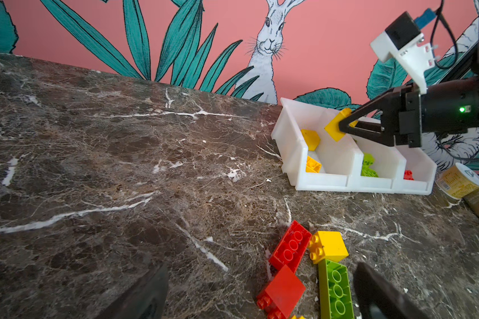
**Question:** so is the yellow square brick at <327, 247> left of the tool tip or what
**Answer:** no

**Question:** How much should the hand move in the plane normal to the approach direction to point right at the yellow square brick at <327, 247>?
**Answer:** 3.6 inches right; 4.7 inches down.

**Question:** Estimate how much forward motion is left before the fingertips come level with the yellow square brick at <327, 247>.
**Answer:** About 4.7 inches.

